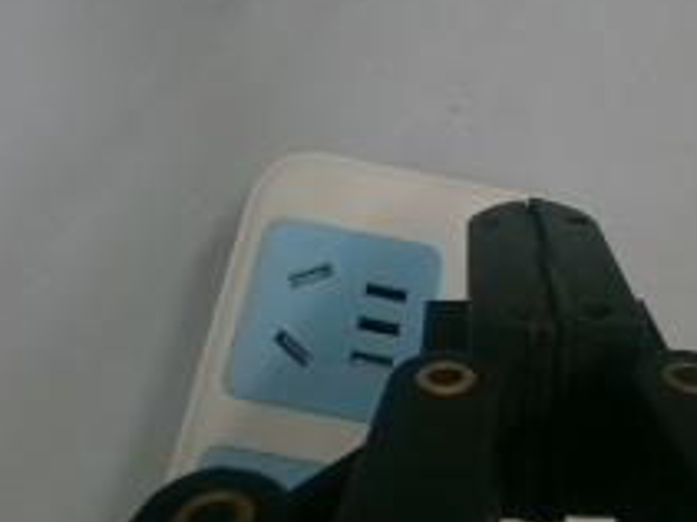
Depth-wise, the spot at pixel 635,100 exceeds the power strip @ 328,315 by 4cm.
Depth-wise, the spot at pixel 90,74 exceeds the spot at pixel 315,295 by 5cm.
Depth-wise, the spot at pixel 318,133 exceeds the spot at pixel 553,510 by 10cm.
